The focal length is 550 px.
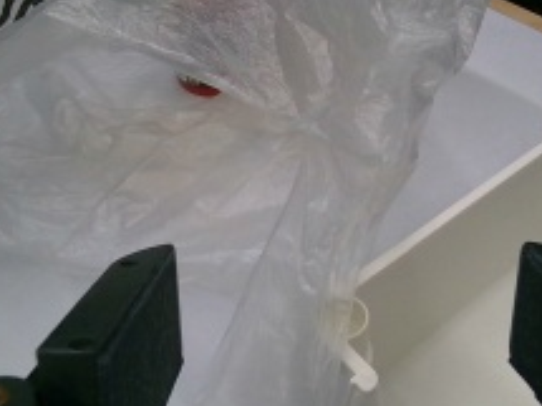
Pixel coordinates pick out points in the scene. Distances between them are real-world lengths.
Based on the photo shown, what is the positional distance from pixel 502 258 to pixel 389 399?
3.48 inches

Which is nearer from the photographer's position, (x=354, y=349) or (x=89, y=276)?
(x=354, y=349)

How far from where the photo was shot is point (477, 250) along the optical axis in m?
0.234

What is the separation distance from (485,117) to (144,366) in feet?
1.114

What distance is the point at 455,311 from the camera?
25.5 cm

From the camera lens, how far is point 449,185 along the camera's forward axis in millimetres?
326

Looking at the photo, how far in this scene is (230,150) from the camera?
0.349 meters

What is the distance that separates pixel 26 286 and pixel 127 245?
5.6 cm

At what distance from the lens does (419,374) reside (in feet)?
0.794

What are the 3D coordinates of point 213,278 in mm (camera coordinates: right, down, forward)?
(-30, 41, 292)

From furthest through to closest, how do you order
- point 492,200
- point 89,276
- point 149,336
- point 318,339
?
point 89,276, point 492,200, point 318,339, point 149,336

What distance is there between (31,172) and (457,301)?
273 mm

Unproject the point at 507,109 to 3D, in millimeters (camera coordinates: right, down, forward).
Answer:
(162, -63, 370)

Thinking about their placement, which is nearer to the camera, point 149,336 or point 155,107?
point 149,336

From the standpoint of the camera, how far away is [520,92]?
382 millimetres

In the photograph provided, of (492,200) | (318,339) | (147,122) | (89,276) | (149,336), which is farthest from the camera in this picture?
(147,122)

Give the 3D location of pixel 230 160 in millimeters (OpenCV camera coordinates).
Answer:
(-24, -26, 345)

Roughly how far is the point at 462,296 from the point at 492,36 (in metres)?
0.265

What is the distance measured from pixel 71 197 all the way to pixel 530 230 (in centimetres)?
26.2

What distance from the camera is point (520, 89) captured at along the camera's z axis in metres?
0.385

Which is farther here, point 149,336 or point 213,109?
point 213,109

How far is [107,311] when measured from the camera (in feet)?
0.252

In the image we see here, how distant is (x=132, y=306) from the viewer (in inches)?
3.07
